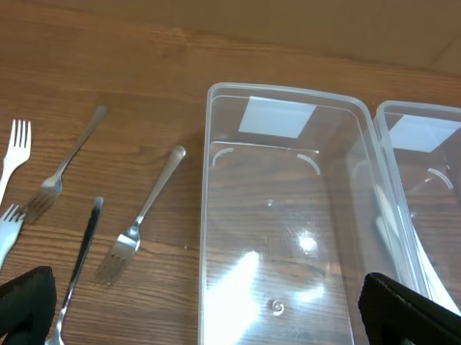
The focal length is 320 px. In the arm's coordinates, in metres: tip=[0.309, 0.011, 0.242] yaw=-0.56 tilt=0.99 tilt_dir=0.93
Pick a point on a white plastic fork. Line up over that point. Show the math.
White plastic fork: at (18, 151)
Where the gripper would land: (174, 331)
Error right in the picture ≈ -0.203 m
Error up in the picture ≈ 0.192 m
Picture right, in the arm's axes = (cos(yaw), sin(yaw)) = (cos(-0.56), sin(-0.56)) = (0.847, -0.531)
Picture up, in the arm's axes = (-sin(yaw), cos(yaw)) = (0.531, 0.847)
Move = error right × picture right + error up × picture up = -0.203 × (0.847, -0.531) + 0.192 × (0.531, 0.847) = (-0.070, 0.270) m
New position = tip + move = (0.309, 0.011) + (-0.070, 0.270) = (0.239, 0.281) m
Length of the move = √((-0.070)² + 0.270²) = 0.279 m
Lined up already (within 0.02 m)? 0.279 ≥ 0.02, so no
